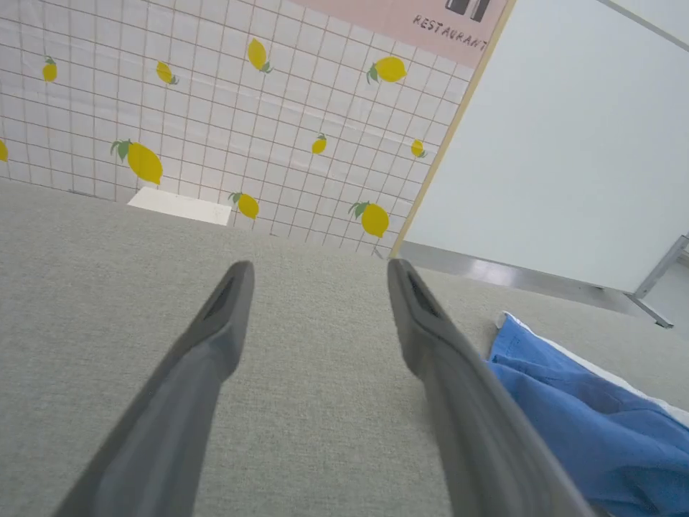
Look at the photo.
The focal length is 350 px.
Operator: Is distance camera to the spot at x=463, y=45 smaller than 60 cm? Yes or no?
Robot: No.
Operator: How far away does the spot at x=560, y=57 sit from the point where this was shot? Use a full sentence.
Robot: The z-distance from the camera to the spot at x=560, y=57 is 99.3 cm.
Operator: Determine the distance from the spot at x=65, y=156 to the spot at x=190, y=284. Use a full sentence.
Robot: The distance separating the spot at x=65, y=156 and the spot at x=190, y=284 is roughly 75.3 cm.
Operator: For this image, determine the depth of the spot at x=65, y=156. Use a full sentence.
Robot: The picture puts the spot at x=65, y=156 at a depth of 74.6 cm.
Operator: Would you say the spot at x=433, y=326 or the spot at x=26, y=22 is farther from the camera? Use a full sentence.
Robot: Comparing the spot at x=26, y=22 and the spot at x=433, y=326, the more distant object is the spot at x=26, y=22.
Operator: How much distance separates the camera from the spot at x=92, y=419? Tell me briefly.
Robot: The spot at x=92, y=419 sits 16.9 cm from the camera.
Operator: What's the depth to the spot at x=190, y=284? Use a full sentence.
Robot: Measured from the camera, the spot at x=190, y=284 is 27.8 cm away.
